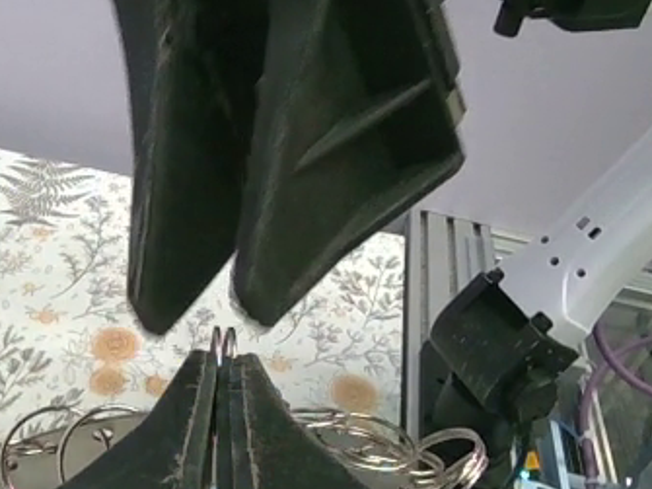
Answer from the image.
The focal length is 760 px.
(1) Which object lies further away from the lens, the spot at pixel <72, 363> or the spot at pixel <351, 184>?
Solution: the spot at pixel <72, 363>
(2) What depth does the camera see the spot at pixel <0, 141> at?
Solution: Roughly 852 millimetres from the viewpoint.
(3) I need to know which of the spot at pixel <553, 476> and the spot at pixel <156, 449> is farther from the camera.
Solution: The spot at pixel <553, 476> lies farther out.
(4) Range to the spot at pixel <139, 287>?
Solution: The spot at pixel <139, 287> sits about 174 millimetres away.
(5) Give the depth of the spot at pixel <617, 456> relative to the camera.
Solution: I'd say 642 millimetres.
(6) So how far is the spot at pixel <553, 476> from the spot at pixel <139, 287>?
Solution: I'd say 521 millimetres.
(7) What is the direct line distance between the spot at pixel <617, 456> and the spot at pixel <72, 363>?
Solution: approx 451 millimetres
